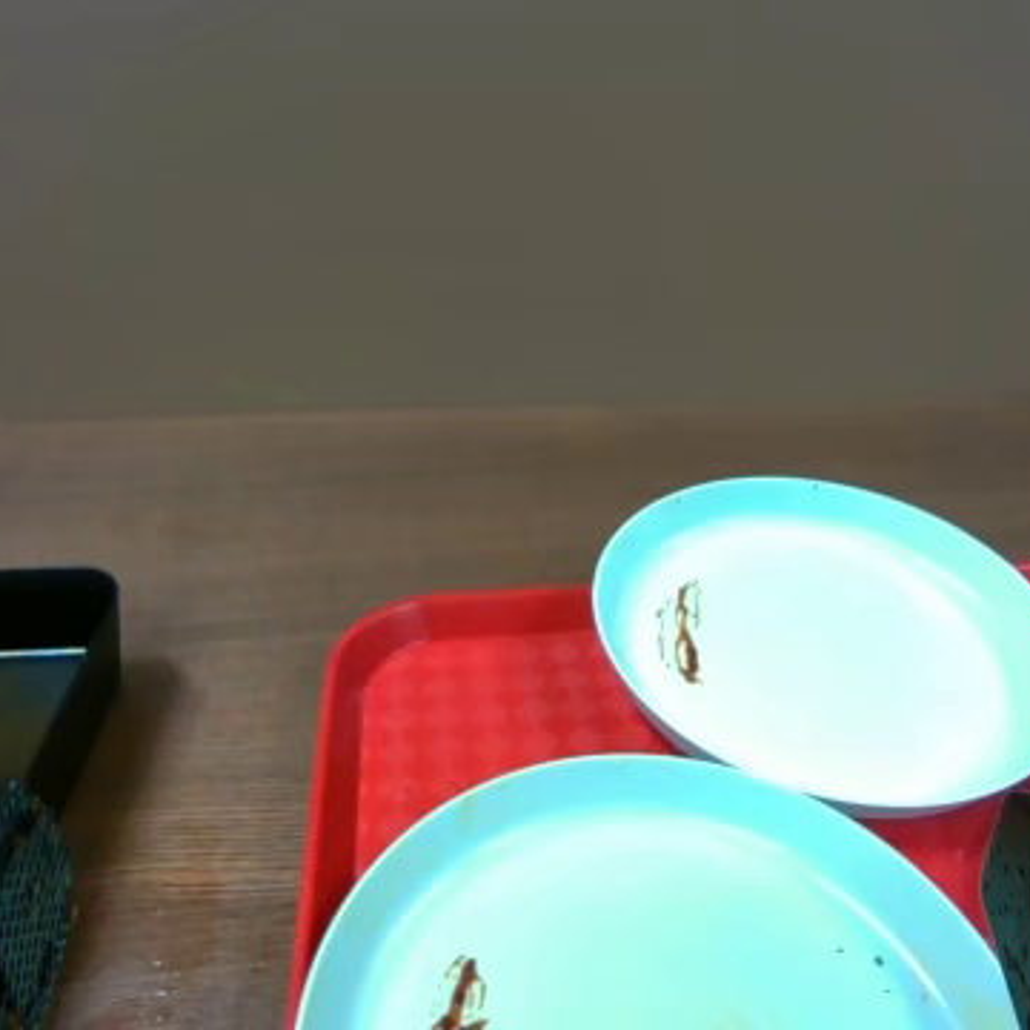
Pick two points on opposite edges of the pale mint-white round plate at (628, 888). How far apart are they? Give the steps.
Actual span ≈ 16.7 cm
Edges: (350, 892), (939, 892)
Span in pixels = 939 - 350 = 589 px
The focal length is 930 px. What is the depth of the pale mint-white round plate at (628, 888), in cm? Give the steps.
Depth = focal length · actual span / span in pixels = 930 · 16.7 / 589 = 26.4 cm
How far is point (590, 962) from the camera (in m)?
0.26
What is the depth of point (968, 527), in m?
0.49
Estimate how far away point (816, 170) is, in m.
0.57
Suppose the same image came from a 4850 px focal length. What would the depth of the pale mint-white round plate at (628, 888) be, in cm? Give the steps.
Depth = focal length · actual span / span in pixels = 4850 · 16.7 / 589 = 137.5 cm
